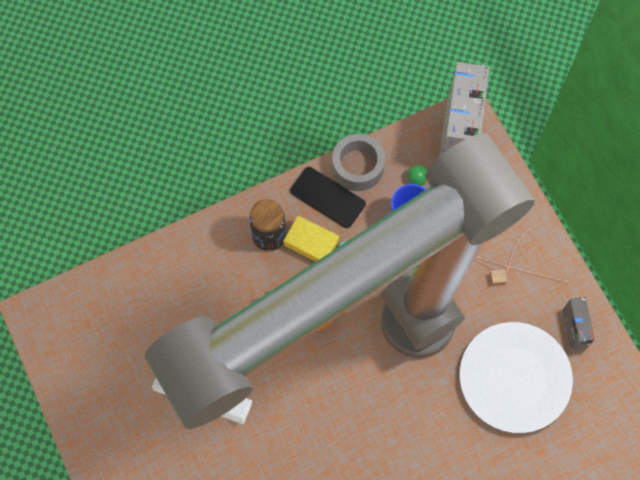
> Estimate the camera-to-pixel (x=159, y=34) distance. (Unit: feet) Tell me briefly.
Estimated at 10.6 feet.
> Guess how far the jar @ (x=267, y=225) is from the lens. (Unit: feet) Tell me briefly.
7.1 feet.
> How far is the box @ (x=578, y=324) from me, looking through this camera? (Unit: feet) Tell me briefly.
The box @ (x=578, y=324) sits about 7.1 feet away.
